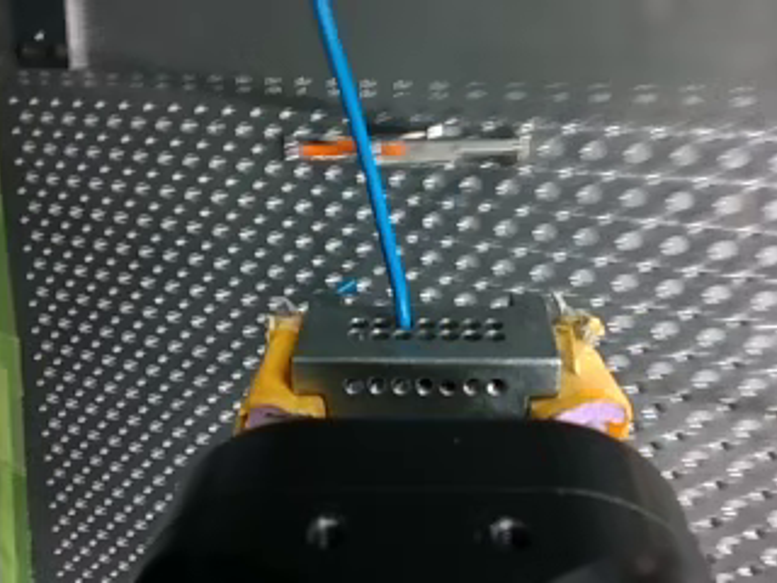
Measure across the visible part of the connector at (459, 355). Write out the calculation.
Physical size ≈ 4.4 cm
Endpoints: (295, 355), (559, 355)
Size in pixels = 559 − 295 = 264 px
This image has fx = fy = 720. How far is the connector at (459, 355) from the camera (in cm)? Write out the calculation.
Depth = focal length × physical size ÷ size in pixels = 720 × 4.4 ÷ 264 = 12.0 cm
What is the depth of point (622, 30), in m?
0.326
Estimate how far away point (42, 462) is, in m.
0.562
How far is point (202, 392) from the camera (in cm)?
47.7
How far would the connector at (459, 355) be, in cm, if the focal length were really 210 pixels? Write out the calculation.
Depth = focal length × physical size ÷ size in pixels = 210 × 4.4 ÷ 264 = 3.5 cm
